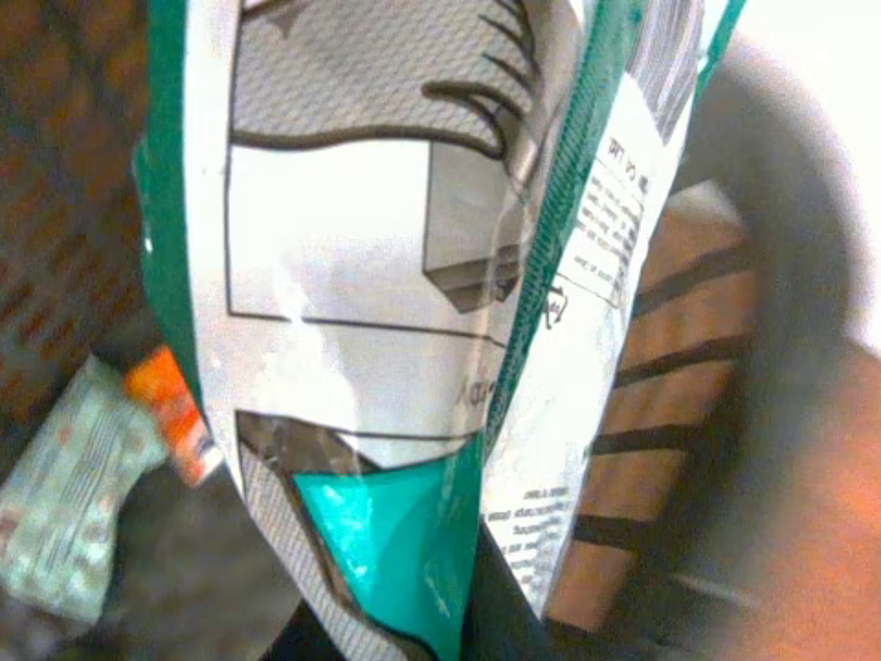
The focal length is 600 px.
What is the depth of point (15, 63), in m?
0.20
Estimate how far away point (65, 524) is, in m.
0.31
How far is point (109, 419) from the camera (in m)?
0.32
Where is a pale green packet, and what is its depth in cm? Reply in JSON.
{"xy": [37, 548], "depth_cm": 30.7}
